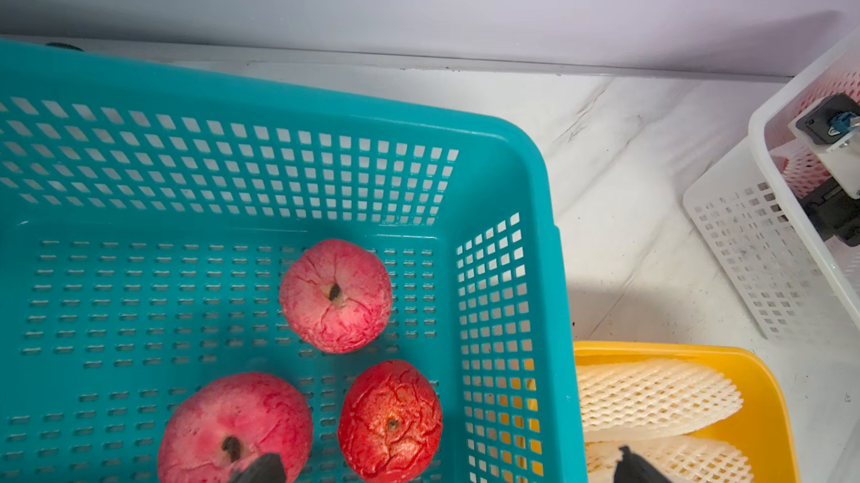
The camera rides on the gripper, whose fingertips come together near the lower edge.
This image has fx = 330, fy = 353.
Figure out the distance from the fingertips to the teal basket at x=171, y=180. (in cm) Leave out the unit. 22.6
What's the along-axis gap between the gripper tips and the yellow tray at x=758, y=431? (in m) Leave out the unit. 0.141
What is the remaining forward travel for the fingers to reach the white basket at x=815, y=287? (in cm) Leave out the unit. 18.9
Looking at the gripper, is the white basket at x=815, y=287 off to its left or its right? right
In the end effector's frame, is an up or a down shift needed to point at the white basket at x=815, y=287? down
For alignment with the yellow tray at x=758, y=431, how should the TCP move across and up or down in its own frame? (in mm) right 263 / down 149
